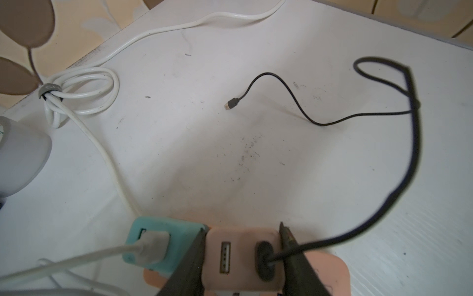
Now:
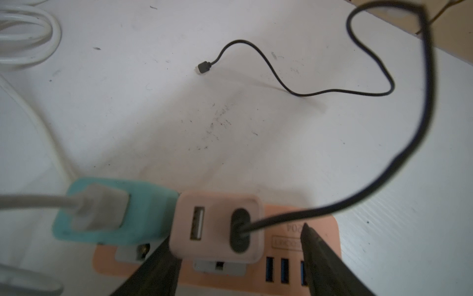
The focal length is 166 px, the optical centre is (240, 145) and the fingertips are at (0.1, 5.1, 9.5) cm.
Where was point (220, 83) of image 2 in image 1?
[247, 117]
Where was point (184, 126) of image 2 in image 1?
[219, 160]
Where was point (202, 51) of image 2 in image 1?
[230, 88]
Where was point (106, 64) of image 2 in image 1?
[155, 109]
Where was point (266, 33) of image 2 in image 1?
[288, 64]
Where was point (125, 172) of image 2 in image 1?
[175, 203]
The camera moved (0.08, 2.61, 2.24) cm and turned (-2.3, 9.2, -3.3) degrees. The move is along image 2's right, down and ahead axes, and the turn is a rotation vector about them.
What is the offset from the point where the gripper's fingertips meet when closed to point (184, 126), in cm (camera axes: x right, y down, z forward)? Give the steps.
In image 1: (219, 160)
Lens distortion: small, but non-square pixels can throw off triangulation
Estimated depth ≈ 18.1 cm
Right of the camera ≈ -6.1 cm
Down from the camera ≈ -1.9 cm
From the fingertips = (right, down, depth) − fingertips = (-6.1, -1.9, 18.1) − (0.1, 5.1, 9.5) = (-6.2, -7.0, 8.6) cm
Is that point where the fingertips would close? no
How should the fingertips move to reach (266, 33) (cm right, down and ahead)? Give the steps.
In image 1: (288, 64)
Lens distortion: small, but non-square pixels can throw off triangulation
Estimated depth ≈ 24.3 cm
Right of the camera ≈ 3.8 cm
Down from the camera ≈ -15.2 cm
From the fingertips = (right, down, depth) − fingertips = (3.8, -15.2, 24.3) − (0.1, 5.1, 9.5) = (3.7, -20.3, 14.8) cm
Is that point where the fingertips would close? no
